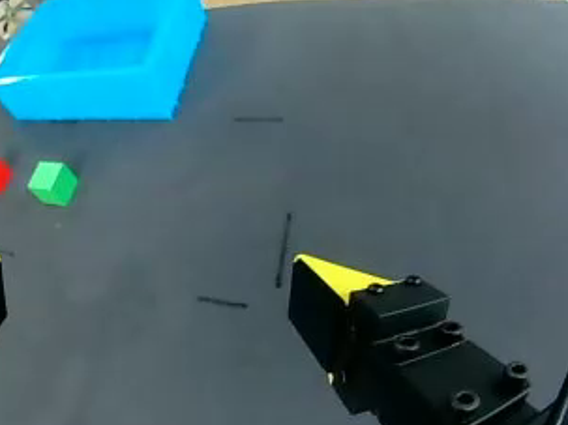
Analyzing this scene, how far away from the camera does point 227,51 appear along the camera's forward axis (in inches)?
15.67

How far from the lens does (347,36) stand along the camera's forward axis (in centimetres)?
38.2

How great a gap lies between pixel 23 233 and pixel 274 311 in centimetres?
24.5

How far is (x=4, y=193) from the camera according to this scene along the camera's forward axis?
0.344 m

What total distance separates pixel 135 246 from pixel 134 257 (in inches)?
0.39

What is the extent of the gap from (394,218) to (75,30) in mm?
455

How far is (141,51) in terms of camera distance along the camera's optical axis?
418 millimetres

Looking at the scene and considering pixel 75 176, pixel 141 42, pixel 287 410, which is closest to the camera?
pixel 287 410

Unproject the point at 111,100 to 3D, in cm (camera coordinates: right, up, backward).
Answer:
(-16.1, 10.5, -33.8)

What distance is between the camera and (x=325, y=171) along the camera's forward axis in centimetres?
31.3

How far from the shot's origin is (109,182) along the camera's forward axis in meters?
0.335

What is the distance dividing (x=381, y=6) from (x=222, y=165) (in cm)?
25.9

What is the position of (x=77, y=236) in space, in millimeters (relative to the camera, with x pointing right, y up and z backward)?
(-175, -27, -312)

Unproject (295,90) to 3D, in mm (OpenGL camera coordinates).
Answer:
(13, 111, -358)

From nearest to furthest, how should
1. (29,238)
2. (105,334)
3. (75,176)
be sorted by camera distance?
(105,334) → (29,238) → (75,176)

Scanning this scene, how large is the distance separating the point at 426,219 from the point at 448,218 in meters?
0.018

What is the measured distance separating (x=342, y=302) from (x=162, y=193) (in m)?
0.261

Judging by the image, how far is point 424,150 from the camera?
12.14 inches

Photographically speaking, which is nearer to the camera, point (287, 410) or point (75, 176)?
point (287, 410)

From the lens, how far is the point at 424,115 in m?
0.324

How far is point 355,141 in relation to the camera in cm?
32.2

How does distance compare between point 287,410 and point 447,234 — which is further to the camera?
point 447,234

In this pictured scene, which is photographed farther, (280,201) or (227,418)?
(280,201)
